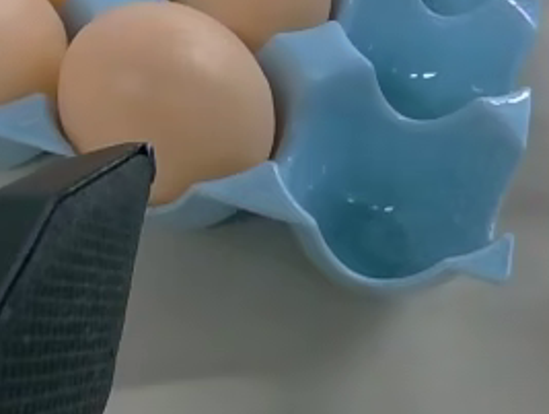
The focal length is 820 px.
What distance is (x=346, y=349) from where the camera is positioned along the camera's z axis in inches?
6.62

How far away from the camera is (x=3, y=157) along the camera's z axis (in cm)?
18.3

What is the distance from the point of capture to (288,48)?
171 millimetres

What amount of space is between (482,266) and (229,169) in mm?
53

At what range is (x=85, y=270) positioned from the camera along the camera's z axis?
0.08 meters

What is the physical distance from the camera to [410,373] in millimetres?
164

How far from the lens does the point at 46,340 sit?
0.242 ft

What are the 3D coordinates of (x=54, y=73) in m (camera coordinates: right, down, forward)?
(-0.046, -0.028, 0.174)

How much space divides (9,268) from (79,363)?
0.02m

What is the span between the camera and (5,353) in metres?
0.07

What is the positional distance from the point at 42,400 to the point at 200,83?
91mm

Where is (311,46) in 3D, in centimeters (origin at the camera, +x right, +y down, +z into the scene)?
(0.8, -3.4, 17.1)

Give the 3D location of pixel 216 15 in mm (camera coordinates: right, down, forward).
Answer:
(-14, -46, 195)

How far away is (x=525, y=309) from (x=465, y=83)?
0.06 metres

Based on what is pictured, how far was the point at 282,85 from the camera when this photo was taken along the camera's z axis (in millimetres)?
170

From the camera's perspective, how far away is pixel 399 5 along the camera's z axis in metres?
0.20
